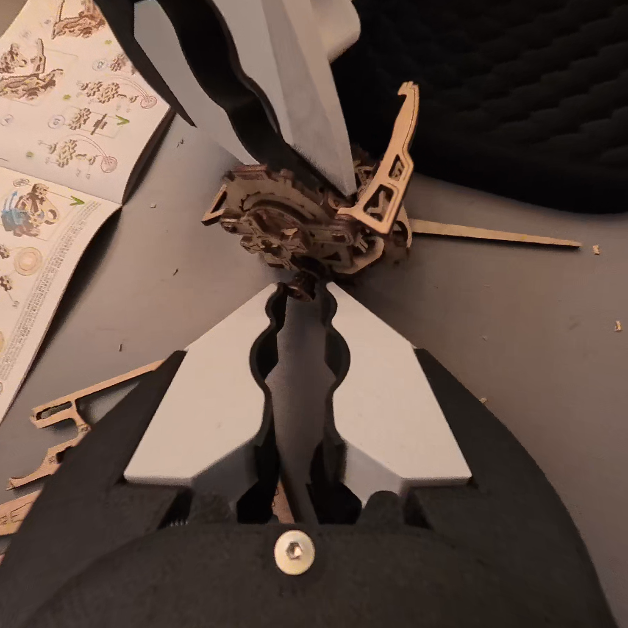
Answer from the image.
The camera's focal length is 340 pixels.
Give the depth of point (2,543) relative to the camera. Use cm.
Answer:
Somewhere near 14.3 cm.
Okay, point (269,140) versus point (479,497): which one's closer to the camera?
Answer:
Point (479,497) is nearer.
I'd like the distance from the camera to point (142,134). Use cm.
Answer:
Roughly 19.0 cm.
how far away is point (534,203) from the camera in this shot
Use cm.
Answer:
It's 17.0 cm away.
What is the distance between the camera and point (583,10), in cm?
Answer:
Estimated at 17.3 cm.
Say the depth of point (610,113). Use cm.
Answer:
Maybe 15.8 cm.
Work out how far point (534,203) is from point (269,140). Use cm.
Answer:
Looks like 13.2 cm.
